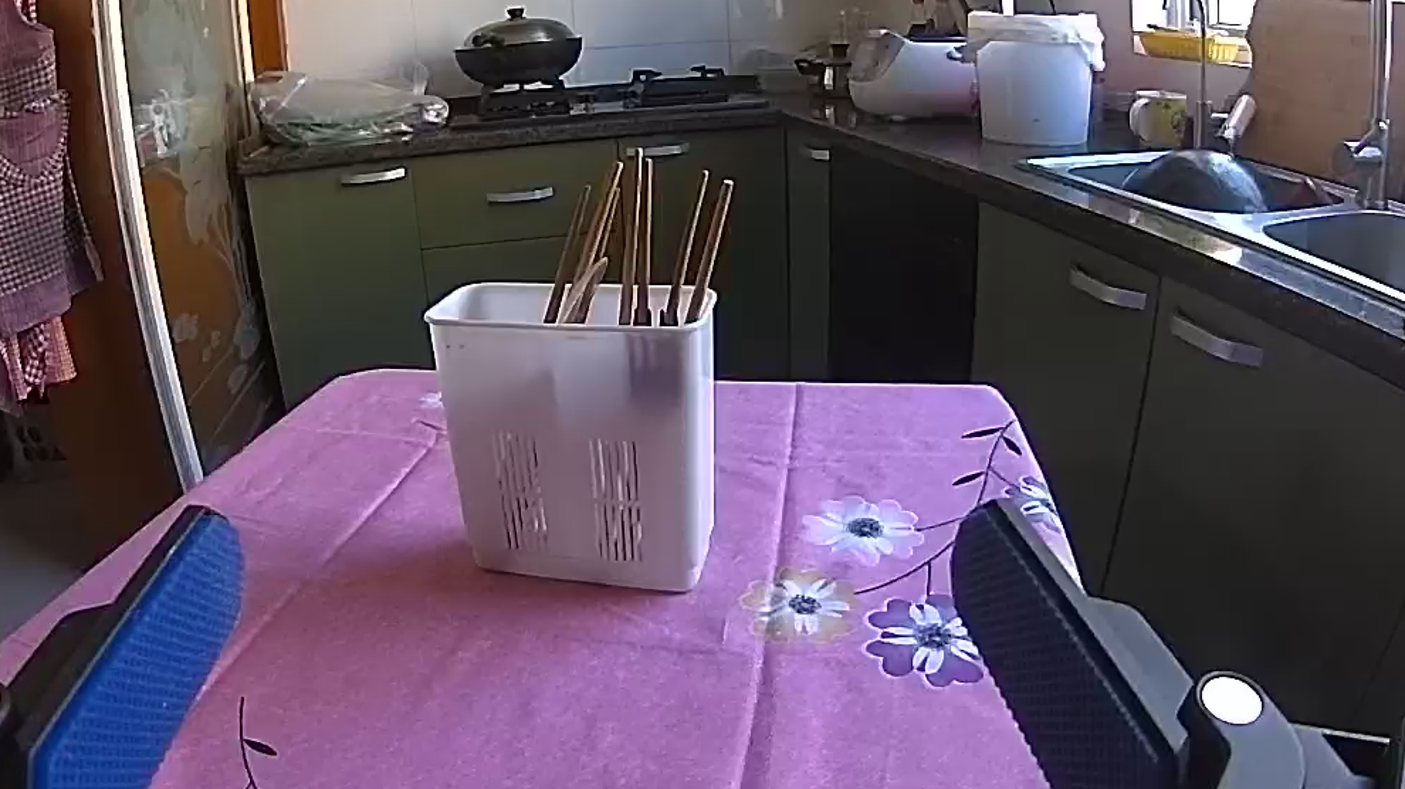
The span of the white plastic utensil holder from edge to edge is 141 mm.
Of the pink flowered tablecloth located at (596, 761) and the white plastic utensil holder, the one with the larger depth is the white plastic utensil holder.
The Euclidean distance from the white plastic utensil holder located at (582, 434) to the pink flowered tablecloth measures 163 mm.
